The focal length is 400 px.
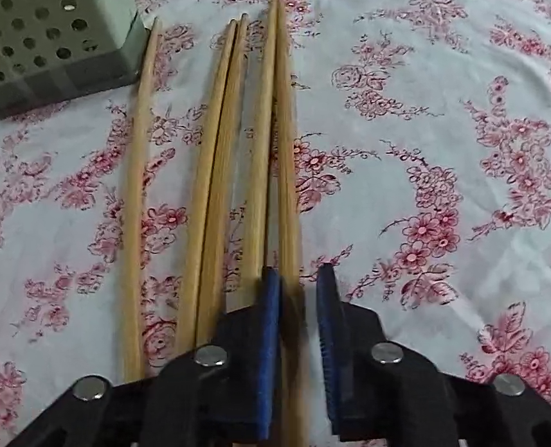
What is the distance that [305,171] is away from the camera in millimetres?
154

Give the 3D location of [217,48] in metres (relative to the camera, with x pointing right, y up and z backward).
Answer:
(-0.034, 0.099, -0.209)

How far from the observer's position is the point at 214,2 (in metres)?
0.24

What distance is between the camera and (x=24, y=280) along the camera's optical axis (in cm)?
14.6

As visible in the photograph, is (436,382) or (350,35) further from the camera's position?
(350,35)

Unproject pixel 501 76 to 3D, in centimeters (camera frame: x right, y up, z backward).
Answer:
(11.6, 7.3, -16.9)

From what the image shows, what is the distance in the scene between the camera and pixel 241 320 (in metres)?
0.10

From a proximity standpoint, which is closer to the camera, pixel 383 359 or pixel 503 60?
pixel 383 359

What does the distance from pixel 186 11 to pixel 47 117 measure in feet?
0.38

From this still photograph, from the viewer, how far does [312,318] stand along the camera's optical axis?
124 millimetres

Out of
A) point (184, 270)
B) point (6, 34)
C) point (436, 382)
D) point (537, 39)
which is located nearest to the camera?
point (436, 382)

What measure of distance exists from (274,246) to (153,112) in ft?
0.33

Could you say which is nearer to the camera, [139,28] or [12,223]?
[12,223]

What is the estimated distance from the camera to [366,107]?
0.17m

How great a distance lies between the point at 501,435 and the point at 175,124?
0.572 ft

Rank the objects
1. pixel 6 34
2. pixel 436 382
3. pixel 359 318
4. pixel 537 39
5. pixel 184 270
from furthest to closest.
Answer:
1. pixel 537 39
2. pixel 6 34
3. pixel 184 270
4. pixel 359 318
5. pixel 436 382

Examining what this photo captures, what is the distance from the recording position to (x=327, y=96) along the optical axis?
17.6cm

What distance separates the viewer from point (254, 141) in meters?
0.16

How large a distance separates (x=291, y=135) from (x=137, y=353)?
10.3cm

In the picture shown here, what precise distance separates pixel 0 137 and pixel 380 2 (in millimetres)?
255

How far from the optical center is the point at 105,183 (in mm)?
167

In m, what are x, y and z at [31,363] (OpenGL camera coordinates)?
(-0.095, -0.057, -0.127)

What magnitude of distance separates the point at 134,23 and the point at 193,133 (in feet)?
0.30
